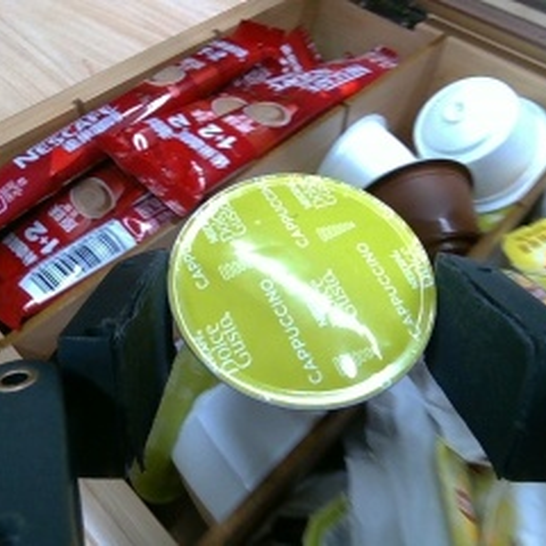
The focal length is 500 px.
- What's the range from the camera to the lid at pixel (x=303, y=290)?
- About 0.084 metres from the camera.
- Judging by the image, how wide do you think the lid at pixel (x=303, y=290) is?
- I'd say 0.046 metres.
